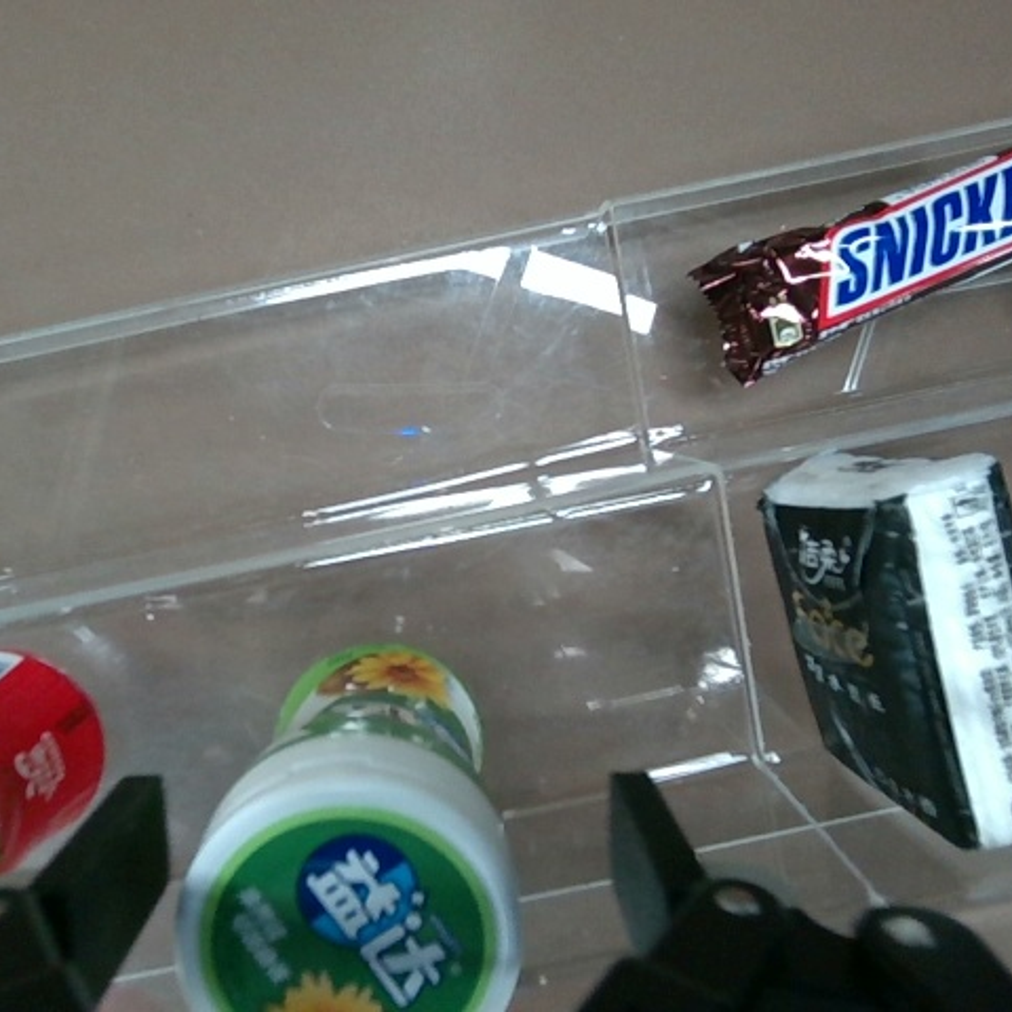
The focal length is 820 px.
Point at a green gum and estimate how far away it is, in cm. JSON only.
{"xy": [351, 871], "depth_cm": 12.2}
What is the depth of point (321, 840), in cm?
12.2
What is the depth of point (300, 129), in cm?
27.5
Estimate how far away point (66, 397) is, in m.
0.28
